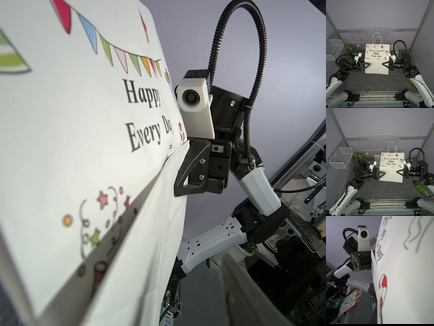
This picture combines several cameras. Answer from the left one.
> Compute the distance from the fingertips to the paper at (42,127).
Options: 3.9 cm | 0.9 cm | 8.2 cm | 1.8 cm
8.2 cm
